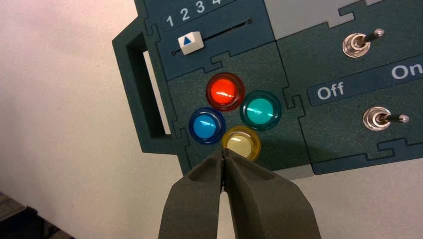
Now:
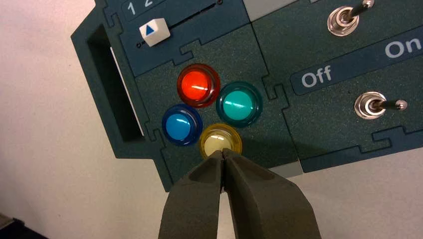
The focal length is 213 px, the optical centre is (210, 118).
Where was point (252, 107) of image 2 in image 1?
[272, 114]
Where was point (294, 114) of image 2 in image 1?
[309, 122]
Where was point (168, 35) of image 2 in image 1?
[202, 46]
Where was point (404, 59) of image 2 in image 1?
[408, 80]
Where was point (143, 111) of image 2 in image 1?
[172, 111]
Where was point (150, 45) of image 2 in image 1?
[185, 53]
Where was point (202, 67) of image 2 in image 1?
[230, 76]
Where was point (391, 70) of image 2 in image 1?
[396, 90]
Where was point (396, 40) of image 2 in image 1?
[402, 64]
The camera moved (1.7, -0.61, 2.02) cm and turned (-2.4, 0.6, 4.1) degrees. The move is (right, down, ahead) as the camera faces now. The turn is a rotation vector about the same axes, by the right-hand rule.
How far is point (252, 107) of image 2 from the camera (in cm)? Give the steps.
Match in image 1: (272, 114)
Lens distortion: small
Without the rotation = (272, 114) rotated by (2.4, -0.6, -4.1) degrees = (269, 101)
Disparity in x = 269 − 252 = 17 px
Pixels from centre = 269 − 210 = 59 px
Depth = (focal length × move right − pixels from centre × move ahead) ÷ disparity = (213 × 1.7 − 59 × 2.02) ÷ 17 = (362.1 − 119.18) ÷ 17 = 242.92 ÷ 17 = 14.3 cm
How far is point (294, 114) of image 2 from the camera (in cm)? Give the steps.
Match in image 1: (309, 122)
Lens distortion: small
Without the rotation = (309, 122) rotated by (2.4, -0.6, -4.1) degrees = (306, 106)
Disparity in x = 306 − 294 = 12 px
Pixels from centre = 306 − 210 = 96 px
Depth = (focal length × move right − pixels from centre × move ahead) ÷ disparity = (213 × 1.7 − 96 × 2.02) ÷ 12 = (362.1 − 193.92) ÷ 12 = 168.18 ÷ 12 = 14.0 cm
